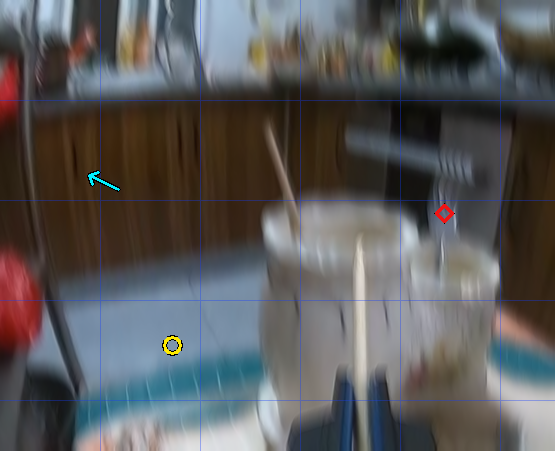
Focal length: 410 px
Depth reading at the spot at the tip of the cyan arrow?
~139.7 cm

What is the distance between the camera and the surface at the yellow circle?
~125.4 cm

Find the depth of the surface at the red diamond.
~30.6 cm

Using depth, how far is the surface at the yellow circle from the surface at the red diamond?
~113.2 cm

